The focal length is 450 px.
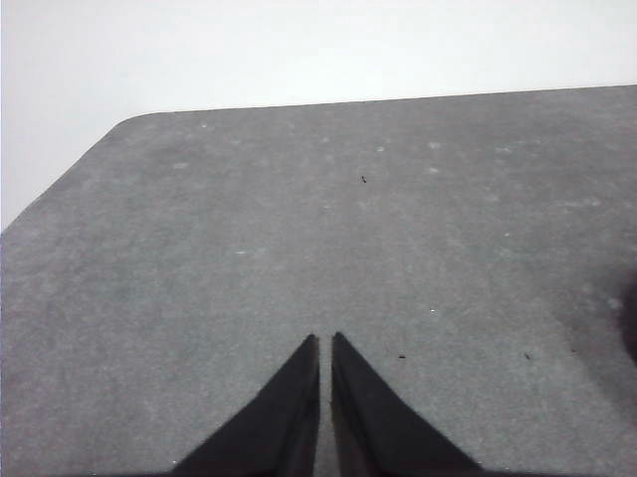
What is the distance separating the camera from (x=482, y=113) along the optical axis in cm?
62.9

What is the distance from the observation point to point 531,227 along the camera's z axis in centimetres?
38.3

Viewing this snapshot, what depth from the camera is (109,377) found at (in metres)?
0.271

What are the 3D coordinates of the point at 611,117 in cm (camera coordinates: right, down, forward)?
(37.0, -15.8, 58.8)

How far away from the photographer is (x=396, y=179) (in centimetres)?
47.1

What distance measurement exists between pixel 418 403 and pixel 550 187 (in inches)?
11.54

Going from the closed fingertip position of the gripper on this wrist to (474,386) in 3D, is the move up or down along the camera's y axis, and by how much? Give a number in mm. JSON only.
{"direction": "down", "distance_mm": 52}

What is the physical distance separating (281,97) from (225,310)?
465 mm

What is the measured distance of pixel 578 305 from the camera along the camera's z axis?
30.0cm

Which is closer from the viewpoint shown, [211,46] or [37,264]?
[37,264]

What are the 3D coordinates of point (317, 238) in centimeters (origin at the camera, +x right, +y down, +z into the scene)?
(-0.8, 0.0, 38.5)

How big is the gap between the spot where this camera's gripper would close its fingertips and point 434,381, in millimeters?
154

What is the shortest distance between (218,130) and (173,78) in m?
0.126

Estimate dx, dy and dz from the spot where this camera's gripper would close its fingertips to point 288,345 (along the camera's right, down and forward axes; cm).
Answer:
(-2.5, 3.7, 16.0)

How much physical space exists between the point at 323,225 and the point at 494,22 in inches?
18.00

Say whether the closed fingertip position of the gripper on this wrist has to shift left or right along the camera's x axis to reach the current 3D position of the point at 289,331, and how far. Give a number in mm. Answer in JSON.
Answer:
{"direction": "left", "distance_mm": 25}

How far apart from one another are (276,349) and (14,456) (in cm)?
14.5

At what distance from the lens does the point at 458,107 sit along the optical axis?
655mm

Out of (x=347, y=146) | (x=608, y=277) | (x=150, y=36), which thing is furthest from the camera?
(x=150, y=36)

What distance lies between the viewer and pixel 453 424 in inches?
9.12

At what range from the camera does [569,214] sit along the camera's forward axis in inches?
15.61

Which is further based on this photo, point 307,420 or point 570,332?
point 570,332

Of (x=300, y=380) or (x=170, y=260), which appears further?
(x=170, y=260)

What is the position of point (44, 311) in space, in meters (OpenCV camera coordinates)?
(-0.201, 0.052, 0.324)

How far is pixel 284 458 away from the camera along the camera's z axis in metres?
0.074

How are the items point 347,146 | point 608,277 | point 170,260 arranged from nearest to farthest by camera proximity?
point 608,277
point 170,260
point 347,146

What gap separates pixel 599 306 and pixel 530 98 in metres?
0.465
